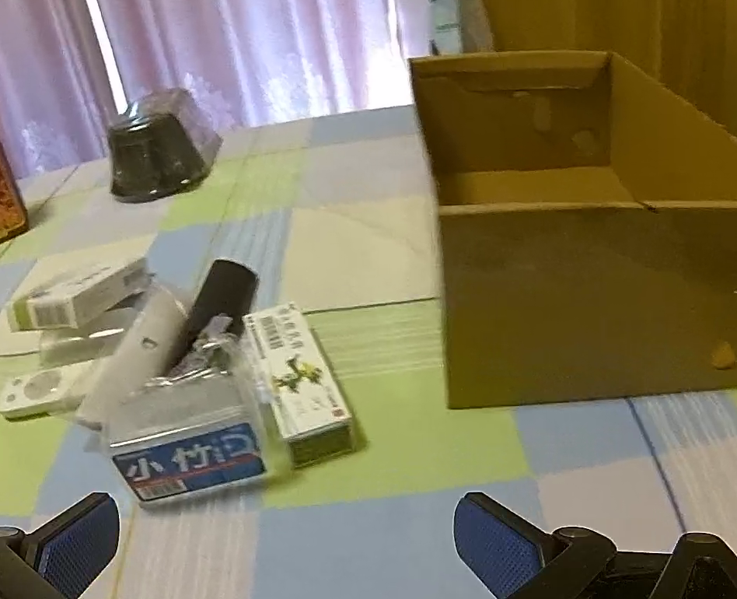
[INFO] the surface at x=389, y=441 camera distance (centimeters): 32.3
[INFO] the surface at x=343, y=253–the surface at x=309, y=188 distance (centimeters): 14.5
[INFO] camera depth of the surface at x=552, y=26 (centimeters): 74.2
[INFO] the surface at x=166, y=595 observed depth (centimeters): 24.8
